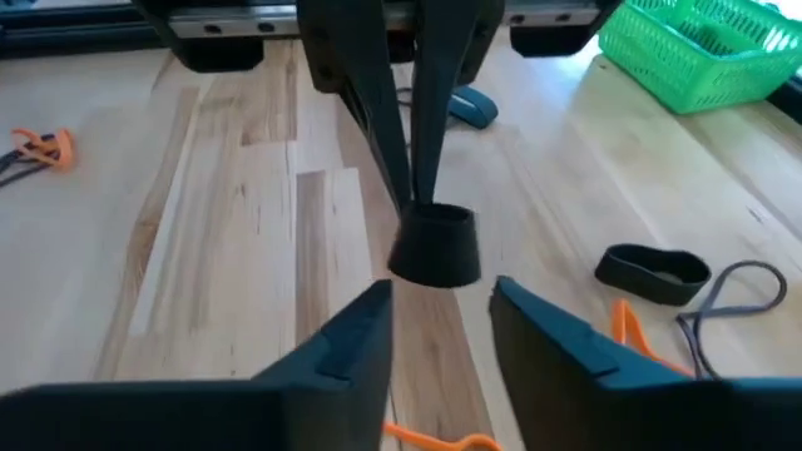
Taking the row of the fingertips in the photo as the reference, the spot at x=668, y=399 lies below it.
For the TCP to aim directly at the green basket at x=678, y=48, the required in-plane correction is 19.9 centimetres to the right and 7.4 centimetres up.
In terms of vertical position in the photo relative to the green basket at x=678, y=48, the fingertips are further down.
